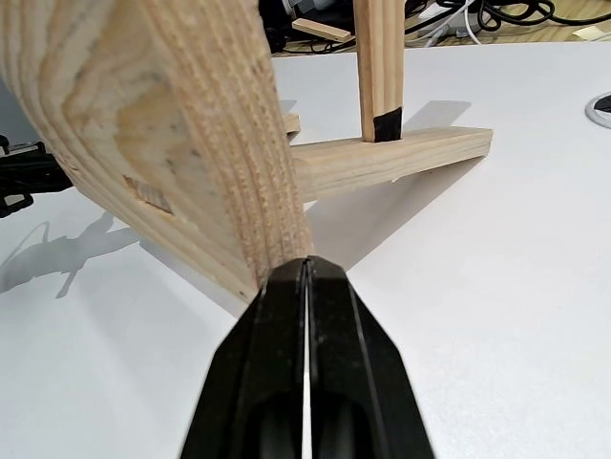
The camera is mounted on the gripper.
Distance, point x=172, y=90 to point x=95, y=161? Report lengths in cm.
12.4 cm
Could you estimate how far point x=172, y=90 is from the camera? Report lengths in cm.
7.1 cm
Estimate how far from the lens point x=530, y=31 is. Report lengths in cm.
33.7 cm
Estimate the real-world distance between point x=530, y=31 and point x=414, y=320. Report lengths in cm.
39.6 cm
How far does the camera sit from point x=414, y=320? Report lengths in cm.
17.2 cm
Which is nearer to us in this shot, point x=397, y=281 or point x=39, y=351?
point x=397, y=281
